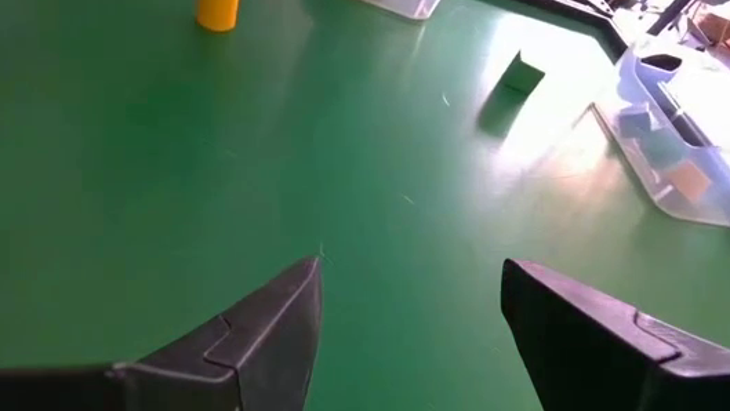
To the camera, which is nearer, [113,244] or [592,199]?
[113,244]

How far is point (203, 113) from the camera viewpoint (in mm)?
304

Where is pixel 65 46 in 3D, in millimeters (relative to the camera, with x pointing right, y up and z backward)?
(-197, 105, -299)

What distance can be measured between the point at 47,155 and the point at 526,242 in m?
0.310

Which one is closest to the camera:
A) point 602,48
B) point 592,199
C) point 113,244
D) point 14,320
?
point 14,320

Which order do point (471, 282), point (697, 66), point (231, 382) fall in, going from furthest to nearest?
point (697, 66) > point (471, 282) > point (231, 382)

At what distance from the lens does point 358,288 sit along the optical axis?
10.29 inches

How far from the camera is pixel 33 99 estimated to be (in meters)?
0.265

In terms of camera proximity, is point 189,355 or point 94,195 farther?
point 94,195

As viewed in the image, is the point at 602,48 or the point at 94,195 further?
the point at 602,48

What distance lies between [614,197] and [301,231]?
310mm

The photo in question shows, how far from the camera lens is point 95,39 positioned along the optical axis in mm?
312

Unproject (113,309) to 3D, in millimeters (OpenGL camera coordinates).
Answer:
(-115, -48, -210)

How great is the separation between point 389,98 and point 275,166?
13.8 cm

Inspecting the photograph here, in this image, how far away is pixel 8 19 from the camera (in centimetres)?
29.5

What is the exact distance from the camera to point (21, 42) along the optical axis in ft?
0.947

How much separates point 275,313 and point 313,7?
0.420 metres

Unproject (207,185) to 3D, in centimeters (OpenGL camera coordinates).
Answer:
(-9.3, 1.2, -27.0)

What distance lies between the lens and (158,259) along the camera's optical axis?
9.15 inches

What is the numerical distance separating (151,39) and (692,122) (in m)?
0.603

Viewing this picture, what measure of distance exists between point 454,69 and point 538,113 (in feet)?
0.326

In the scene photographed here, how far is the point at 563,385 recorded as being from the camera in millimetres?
80

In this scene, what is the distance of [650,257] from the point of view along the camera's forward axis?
1.240ft
